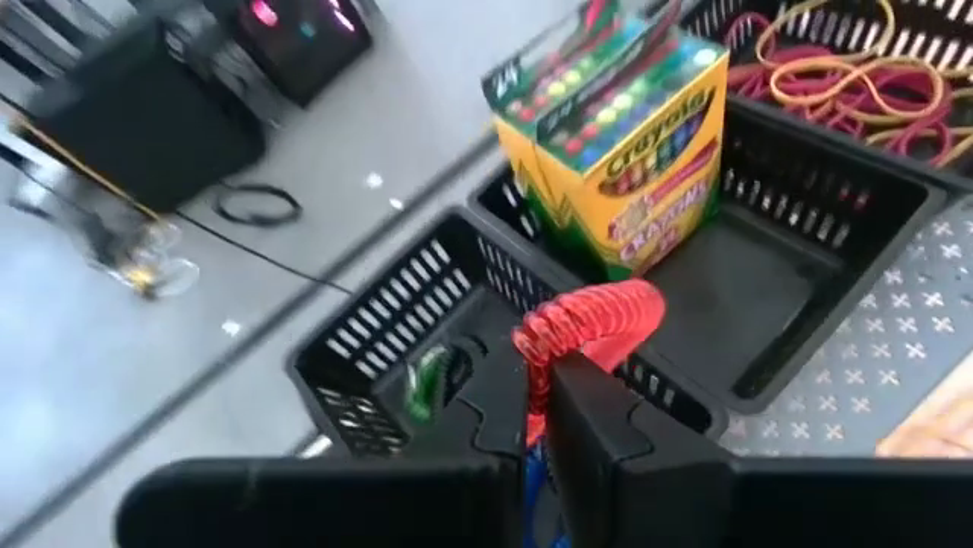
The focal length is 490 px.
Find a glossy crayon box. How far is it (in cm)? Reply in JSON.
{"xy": [605, 99], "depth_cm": 18.3}
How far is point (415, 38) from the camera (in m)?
2.197
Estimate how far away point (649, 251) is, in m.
0.237
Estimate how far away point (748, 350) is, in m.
0.218
